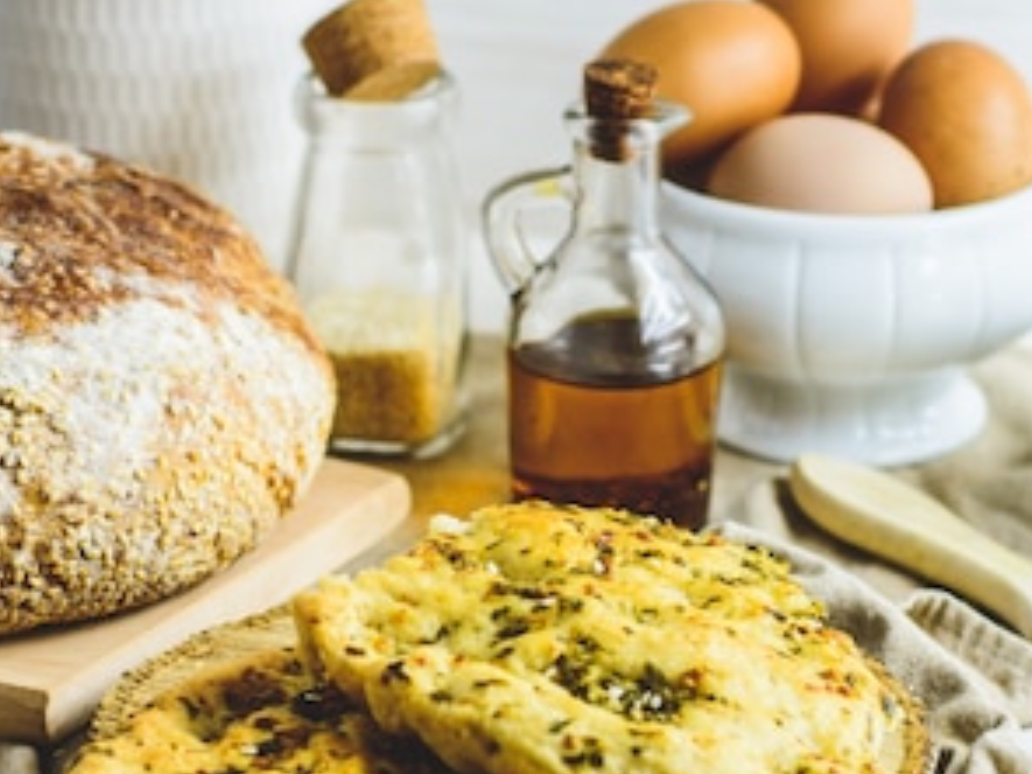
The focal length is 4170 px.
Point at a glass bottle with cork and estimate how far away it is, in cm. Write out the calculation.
Position in the image: (606, 320)
Edges: (589, 64), (620, 506)
Size in the image = sqrt((620 - 589)^2 + (506 - 64)^2) = 443 px
Actual size ≈ 13.8 cm
Depth = focal length * actual size / size in the image = 4170 * 13.8 / 443 = 129.9 cm
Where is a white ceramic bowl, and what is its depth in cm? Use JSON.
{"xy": [876, 313], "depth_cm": 134.8}
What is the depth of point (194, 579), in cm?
122.3
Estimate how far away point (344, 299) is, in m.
1.385
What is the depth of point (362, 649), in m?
1.106
